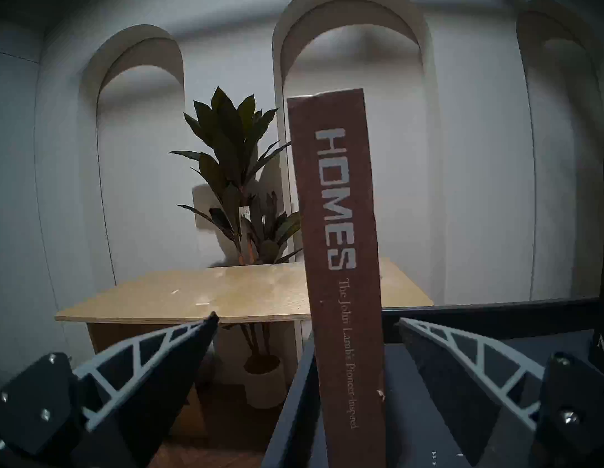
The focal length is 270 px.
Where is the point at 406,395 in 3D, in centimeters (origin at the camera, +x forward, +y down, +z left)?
(26.9, 17.6, -11.3)

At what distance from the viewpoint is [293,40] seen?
1.46 meters

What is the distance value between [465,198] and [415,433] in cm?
131.2

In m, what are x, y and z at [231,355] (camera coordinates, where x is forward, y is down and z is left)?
(1.505, 0.700, 0.410)

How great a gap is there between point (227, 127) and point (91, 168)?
1177 millimetres

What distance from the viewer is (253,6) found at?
1.28 m

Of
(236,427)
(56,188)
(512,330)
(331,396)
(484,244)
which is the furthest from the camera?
(56,188)

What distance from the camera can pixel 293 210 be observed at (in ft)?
5.21

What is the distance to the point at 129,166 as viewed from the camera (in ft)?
5.46

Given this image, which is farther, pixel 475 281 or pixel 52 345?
pixel 52 345

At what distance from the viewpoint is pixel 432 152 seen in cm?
137.9

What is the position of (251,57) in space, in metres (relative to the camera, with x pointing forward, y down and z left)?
(1.317, -0.892, 0.258)

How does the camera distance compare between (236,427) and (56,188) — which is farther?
(56,188)

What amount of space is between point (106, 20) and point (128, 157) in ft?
3.00

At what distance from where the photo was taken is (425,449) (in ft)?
0.65

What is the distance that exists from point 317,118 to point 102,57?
2.15m

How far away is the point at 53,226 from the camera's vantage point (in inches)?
61.85

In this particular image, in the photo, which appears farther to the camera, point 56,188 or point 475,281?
point 56,188

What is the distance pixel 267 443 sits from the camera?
1077mm

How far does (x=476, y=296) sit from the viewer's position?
4.279 feet

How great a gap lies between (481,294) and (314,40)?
166.2cm

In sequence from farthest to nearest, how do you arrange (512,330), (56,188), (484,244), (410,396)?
(56,188), (484,244), (512,330), (410,396)

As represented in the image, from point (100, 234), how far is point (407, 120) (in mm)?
2032
